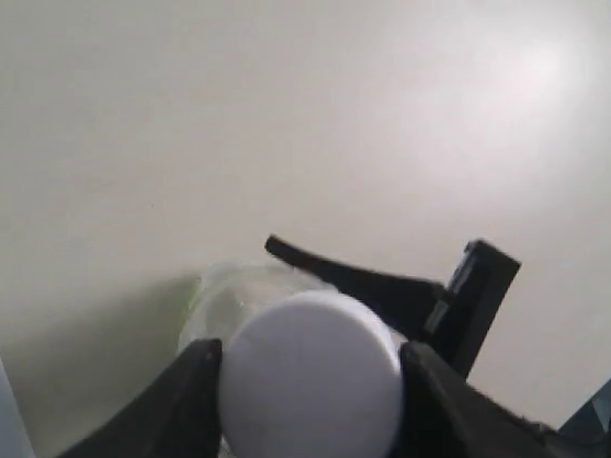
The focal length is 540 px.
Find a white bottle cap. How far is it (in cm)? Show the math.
Position in the image: (309, 377)
Edge pixels: (218, 402), (402, 402)
Apparent size = 402 - 218 = 184 px
True size ~ 3.5 cm
Distance from the camera = focal length * true size / apparent size = 540 * 3.5 / 184 = 10.3 cm
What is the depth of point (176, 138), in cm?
33.3
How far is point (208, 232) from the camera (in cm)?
34.3
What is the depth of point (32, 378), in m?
0.29
